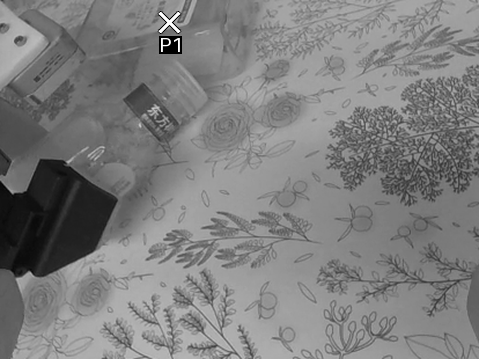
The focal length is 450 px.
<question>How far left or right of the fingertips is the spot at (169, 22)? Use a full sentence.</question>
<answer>The left/right displacement of the spot at (169, 22) relative to the tool tip is 0.051 m left.</answer>
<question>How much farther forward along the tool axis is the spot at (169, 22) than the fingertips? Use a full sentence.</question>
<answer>Projected onto the approach axis, the distance from the fingertips to the spot at (169, 22) comes to 0.265 m.</answer>
